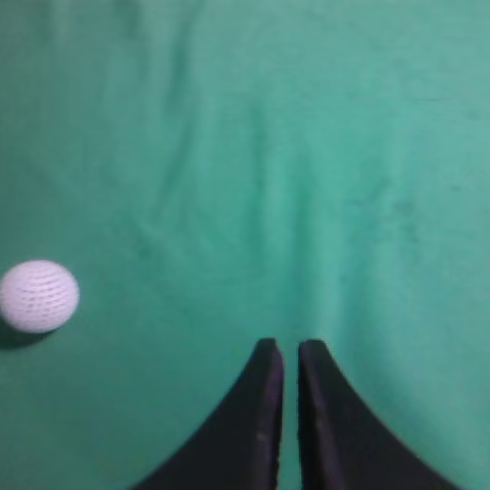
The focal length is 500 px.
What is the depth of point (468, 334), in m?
0.285
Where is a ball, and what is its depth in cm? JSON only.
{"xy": [37, 300], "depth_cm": 25.8}
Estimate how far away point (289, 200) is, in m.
0.314
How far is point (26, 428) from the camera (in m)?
0.276
